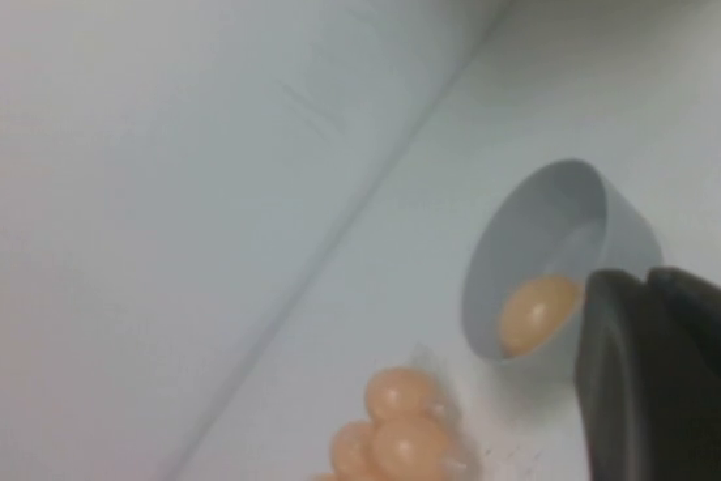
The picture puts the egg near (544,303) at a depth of 16 inches.
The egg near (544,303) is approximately 1 inch in width.
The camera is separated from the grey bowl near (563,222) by 18 inches.
